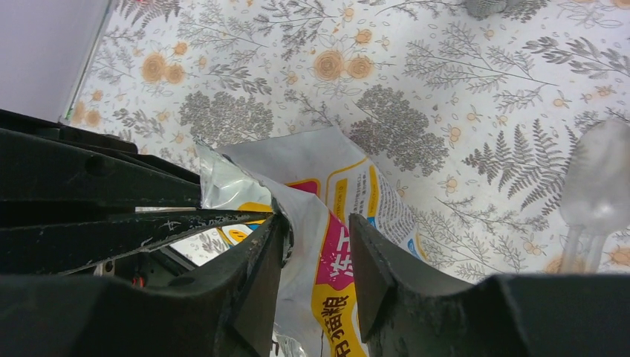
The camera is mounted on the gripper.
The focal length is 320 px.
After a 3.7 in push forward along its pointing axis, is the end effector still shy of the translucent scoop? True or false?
True

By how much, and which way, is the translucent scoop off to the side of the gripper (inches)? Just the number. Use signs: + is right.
+11

